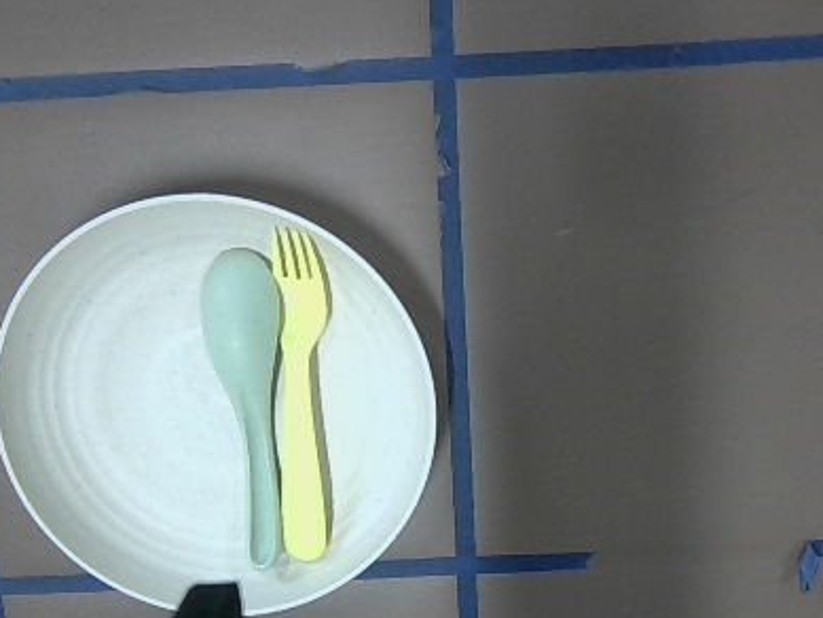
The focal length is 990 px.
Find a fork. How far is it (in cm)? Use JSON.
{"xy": [297, 269], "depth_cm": 44.2}
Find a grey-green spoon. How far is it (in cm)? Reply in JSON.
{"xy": [242, 305], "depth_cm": 44.1}
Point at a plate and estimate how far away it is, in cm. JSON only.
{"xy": [119, 434], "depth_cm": 47.6}
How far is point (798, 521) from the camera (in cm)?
48.7
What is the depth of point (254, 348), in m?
0.446
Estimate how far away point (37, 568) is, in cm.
49.8
